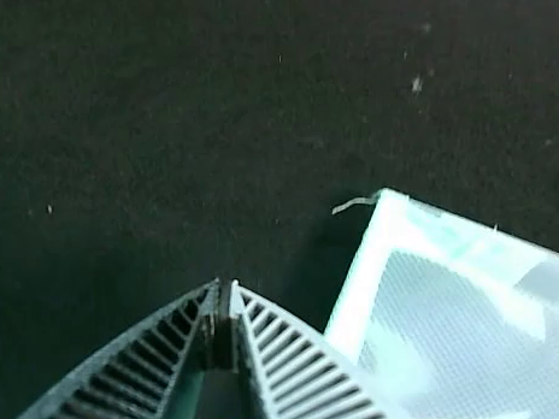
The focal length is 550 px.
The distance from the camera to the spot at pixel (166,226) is 19.5 cm.
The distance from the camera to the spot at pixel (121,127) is 21.5 cm.
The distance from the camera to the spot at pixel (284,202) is 20.7 cm.
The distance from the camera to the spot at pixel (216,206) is 20.2 cm.
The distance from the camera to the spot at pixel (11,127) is 20.8 cm.
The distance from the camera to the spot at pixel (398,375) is 17.7 cm.
